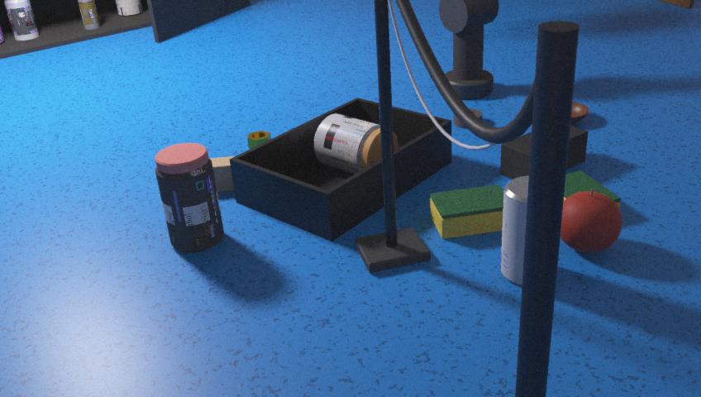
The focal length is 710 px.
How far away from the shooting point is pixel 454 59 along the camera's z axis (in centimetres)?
142.3

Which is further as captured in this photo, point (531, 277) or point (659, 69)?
point (659, 69)

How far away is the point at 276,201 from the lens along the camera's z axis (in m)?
1.033

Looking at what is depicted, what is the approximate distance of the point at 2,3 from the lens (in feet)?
6.862

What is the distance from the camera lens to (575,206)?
89.2 cm

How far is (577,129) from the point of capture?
113.4 cm

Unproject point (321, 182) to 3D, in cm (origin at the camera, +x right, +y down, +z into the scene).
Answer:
(-4.6, -2.6, 114.0)

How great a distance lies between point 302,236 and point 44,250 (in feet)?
1.220

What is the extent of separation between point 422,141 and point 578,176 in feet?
0.779

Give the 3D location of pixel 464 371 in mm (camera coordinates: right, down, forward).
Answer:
(120, 181, 743)

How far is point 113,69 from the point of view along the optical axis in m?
1.755

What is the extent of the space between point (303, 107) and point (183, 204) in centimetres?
55.3

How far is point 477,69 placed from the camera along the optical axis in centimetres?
141.5

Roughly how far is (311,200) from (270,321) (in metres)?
0.204

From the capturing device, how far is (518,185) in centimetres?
83.8

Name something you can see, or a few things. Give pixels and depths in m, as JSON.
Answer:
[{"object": "jar", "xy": [189, 197], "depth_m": 0.937}, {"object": "sponge", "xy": [468, 211], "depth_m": 0.958}, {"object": "nut", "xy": [258, 138], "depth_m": 1.269}]

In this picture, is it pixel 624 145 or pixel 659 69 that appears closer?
pixel 624 145

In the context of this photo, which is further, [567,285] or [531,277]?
[567,285]
